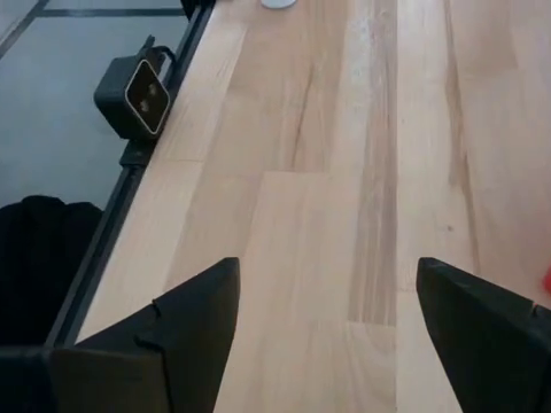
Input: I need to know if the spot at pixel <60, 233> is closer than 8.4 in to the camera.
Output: No.
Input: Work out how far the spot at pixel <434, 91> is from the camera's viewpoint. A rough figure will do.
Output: The spot at pixel <434, 91> is at a depth of 11 in.
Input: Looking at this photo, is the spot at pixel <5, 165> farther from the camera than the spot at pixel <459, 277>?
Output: Yes.
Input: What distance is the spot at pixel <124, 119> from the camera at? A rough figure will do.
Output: The spot at pixel <124, 119> is at a depth of 11 in.
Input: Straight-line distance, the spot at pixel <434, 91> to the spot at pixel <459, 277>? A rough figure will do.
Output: The spot at pixel <434, 91> and the spot at pixel <459, 277> sit about 10 in from each other.
